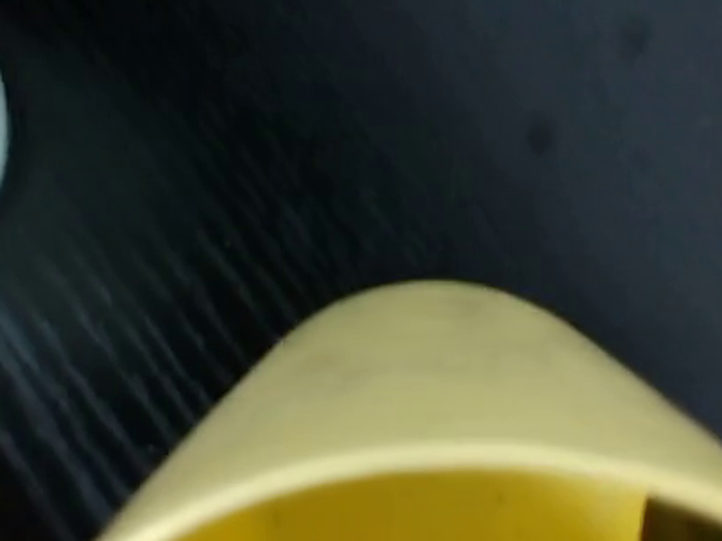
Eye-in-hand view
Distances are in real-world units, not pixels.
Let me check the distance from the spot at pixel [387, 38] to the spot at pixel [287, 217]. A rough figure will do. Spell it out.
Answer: Four centimetres.
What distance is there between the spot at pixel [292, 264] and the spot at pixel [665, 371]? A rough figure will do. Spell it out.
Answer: Seven centimetres.
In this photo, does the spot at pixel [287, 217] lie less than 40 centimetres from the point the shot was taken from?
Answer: Yes.
